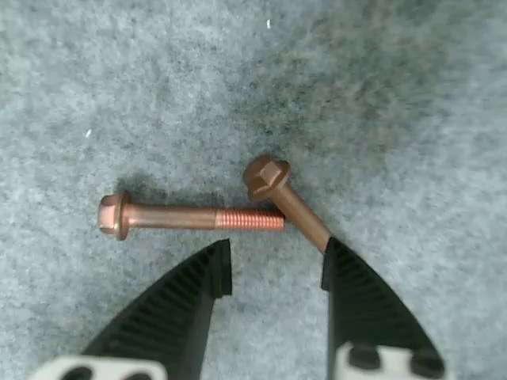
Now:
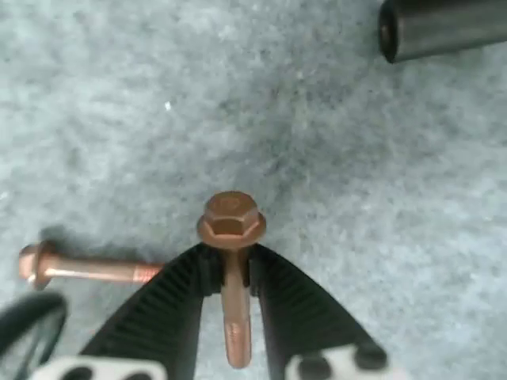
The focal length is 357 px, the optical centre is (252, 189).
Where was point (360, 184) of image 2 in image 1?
[440, 105]
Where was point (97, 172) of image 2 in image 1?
[186, 104]
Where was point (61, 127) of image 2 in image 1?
[155, 55]
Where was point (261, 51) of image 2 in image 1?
out of view
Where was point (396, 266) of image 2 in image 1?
[473, 196]
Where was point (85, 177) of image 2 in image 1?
[173, 111]
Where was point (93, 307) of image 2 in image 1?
[163, 267]
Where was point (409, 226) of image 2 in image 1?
[486, 149]
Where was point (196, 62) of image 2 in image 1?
out of view
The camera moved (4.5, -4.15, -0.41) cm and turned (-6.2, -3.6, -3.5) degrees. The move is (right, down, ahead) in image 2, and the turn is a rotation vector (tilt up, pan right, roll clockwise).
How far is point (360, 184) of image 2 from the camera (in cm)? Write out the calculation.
Match in image 1: (440, 105)
Lens distortion: small
With the camera's turn undone = (440, 105) rotated by (6.2, 3.6, 3.5) degrees = (483, 72)
Disparity in x = 483 − 360 = 123 px
Pixels from centre = 483 − 252 = 231 px
Depth = (focal length × move right − pixels from centre × move ahead) ÷ disparity = (357 × 4.5 − 231 × (-0.41)) ÷ 123 = (1606.5 − (-94.71)) ÷ 123 = 1701.21 ÷ 123 = 13.8 cm
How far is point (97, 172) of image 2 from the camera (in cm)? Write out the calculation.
Match in image 1: (186, 104)
Lens distortion: small
With the camera's turn undone = (186, 104) rotated by (6.2, 3.6, 3.5) degrees = (214, 60)
Disparity in x = 214 − 97 = 117 px
Pixels from centre = 214 − 252 = -38 px
Depth = (focal length × move right − pixels from centre × move ahead) ÷ disparity = (357 × 4.5 − (-38) × (-0.41)) ÷ 117 = (1606.5 − 15.58) ÷ 117 = 1590.92 ÷ 117 = 13.6 cm
